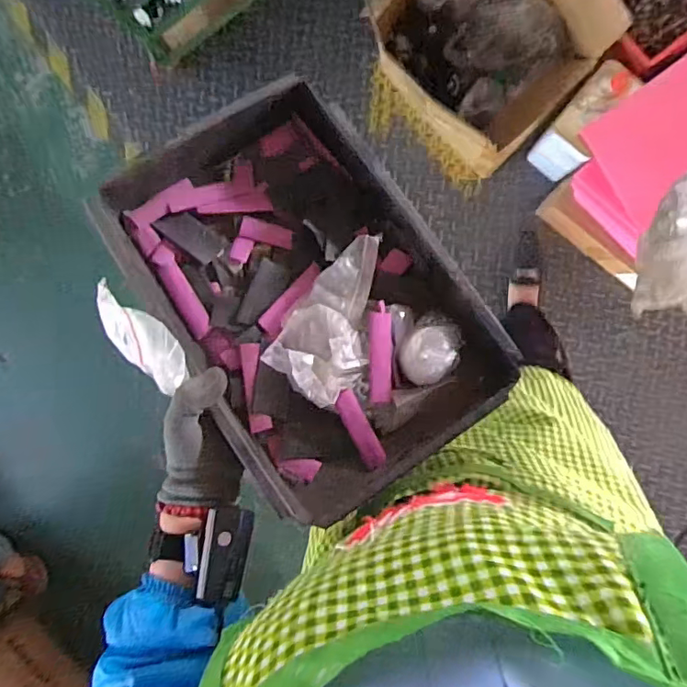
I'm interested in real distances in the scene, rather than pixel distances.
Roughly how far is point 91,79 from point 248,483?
1.439m

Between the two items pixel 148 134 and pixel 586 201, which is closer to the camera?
pixel 586 201

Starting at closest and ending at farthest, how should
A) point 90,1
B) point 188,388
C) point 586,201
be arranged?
point 188,388, point 586,201, point 90,1

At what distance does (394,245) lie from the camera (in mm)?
524

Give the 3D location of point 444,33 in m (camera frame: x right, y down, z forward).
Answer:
(0.226, -0.690, 1.194)

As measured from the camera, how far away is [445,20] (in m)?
1.182

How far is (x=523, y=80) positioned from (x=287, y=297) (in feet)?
3.086

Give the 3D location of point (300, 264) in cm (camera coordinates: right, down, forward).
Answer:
(-4.1, -7.6, 52.1)

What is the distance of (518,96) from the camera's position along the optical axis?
3.827 ft

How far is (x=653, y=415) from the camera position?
1357 millimetres

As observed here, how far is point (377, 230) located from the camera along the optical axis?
1.788 ft

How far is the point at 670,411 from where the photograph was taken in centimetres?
134.6

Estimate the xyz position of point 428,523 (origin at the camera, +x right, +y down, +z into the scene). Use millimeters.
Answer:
(48, 101, 301)

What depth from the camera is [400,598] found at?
24.5 cm

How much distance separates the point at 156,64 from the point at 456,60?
2.438ft

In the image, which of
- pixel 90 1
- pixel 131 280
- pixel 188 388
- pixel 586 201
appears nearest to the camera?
pixel 188 388

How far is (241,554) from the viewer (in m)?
0.423

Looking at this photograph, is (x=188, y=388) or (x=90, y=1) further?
(x=90, y=1)

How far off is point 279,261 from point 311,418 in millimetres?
157

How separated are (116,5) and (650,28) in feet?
3.547

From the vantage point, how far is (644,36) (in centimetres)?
107.2

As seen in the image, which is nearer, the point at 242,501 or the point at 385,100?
the point at 242,501

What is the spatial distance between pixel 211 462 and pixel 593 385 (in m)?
1.195
